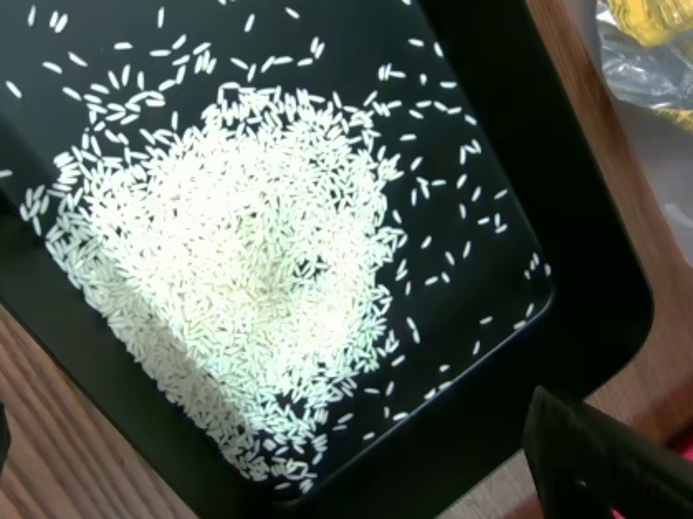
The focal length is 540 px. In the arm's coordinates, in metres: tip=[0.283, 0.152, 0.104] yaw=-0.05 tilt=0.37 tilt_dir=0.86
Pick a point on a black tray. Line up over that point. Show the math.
Black tray: at (444, 450)
Where the gripper would land: (200, 263)
Error right in the image: about 0.098 m
Error up in the image: about -0.080 m
Image right, in the arm's axes = (cos(yaw), sin(yaw)) = (cos(-0.05), sin(-0.05)) = (0.999, -0.050)
Image up, in the arm's axes = (-sin(yaw), cos(yaw)) = (0.050, 0.999)
Move = error right * image right + error up * image up = 0.098 * (0.999, -0.050) + (-0.080) * (0.050, 0.999) = (0.094, -0.085) m
New position = tip + move = (0.283, 0.152) + (0.094, -0.085) = (0.377, 0.067) m
Length of the move = sqrt(0.094^2 + (-0.085)^2) = 0.127 m
Lined up already (within 0.02 m)? 0.127 >= 0.02, so no
